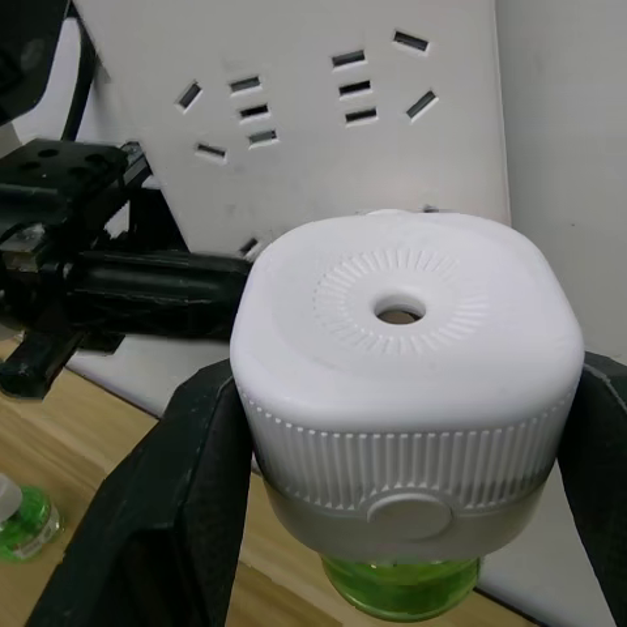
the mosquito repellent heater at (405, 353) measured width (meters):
0.051
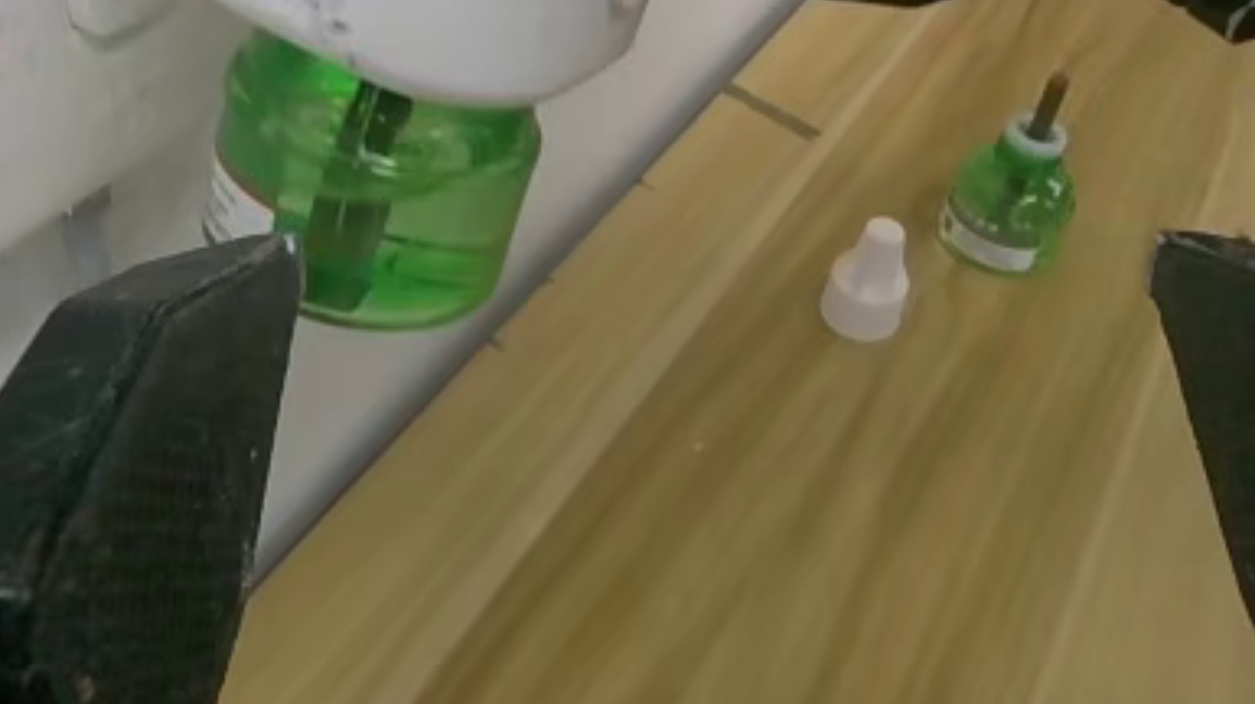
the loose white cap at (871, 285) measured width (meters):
0.027
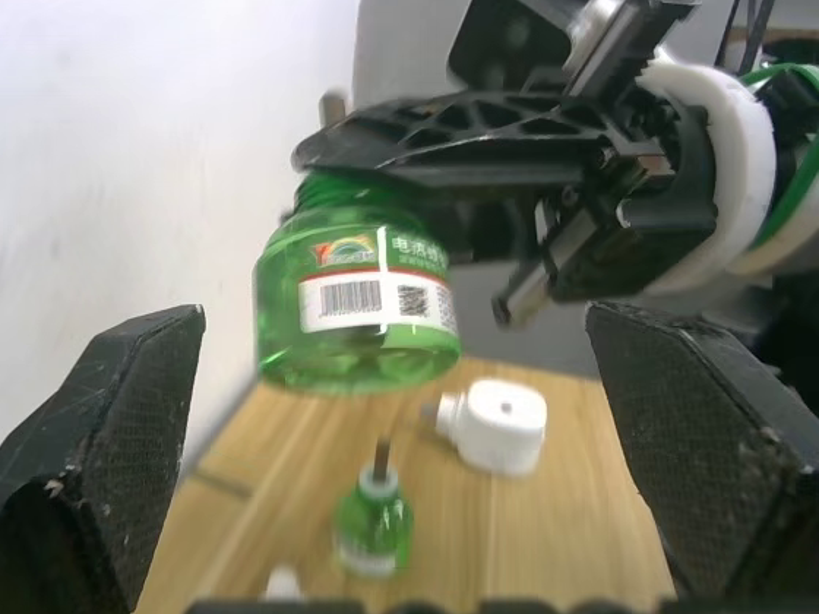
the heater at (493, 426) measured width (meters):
0.063
